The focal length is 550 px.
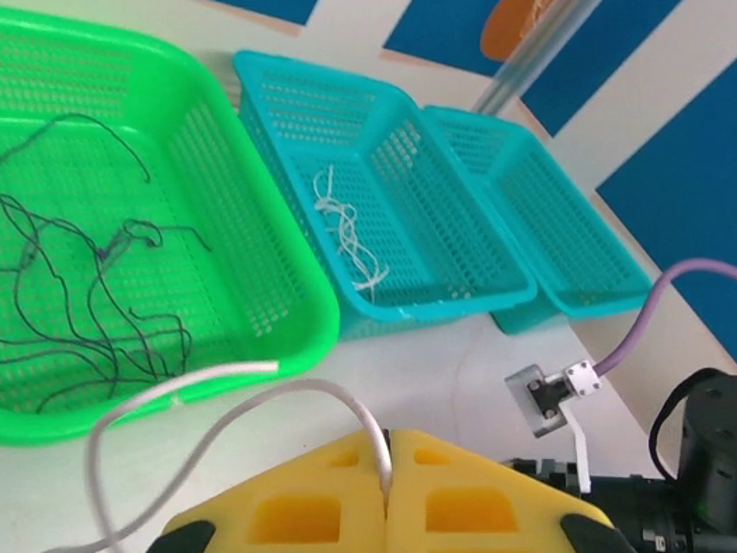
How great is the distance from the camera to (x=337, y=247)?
62.7cm

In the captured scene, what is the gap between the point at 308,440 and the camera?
0.463 metres

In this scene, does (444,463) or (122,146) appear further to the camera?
(122,146)

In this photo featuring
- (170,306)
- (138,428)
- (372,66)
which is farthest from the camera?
(372,66)

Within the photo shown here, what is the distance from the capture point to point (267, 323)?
18.50 inches

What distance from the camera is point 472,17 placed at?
29.88 inches

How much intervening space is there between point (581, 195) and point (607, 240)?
0.261 ft

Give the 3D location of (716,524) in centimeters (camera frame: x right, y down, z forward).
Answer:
(17.9, 12.7, 28.3)

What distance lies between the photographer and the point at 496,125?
83.9 cm

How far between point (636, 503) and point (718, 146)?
562 mm

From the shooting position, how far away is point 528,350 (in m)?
0.698

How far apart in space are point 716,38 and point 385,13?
1.405ft

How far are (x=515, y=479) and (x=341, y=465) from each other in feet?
0.079

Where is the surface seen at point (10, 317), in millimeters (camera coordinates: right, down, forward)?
(-254, 29, 395)

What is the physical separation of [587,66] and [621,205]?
21.9 cm

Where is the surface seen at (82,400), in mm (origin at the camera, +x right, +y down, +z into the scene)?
(-197, 85, 386)

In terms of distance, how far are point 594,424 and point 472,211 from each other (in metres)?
0.301

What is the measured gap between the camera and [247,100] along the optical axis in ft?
1.782

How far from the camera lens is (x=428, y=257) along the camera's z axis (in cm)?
68.3

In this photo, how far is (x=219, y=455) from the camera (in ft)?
1.368

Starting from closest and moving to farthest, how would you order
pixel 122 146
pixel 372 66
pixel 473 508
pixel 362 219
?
pixel 473 508 → pixel 122 146 → pixel 362 219 → pixel 372 66

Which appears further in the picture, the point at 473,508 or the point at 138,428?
the point at 138,428

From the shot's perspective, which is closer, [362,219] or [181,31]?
[181,31]
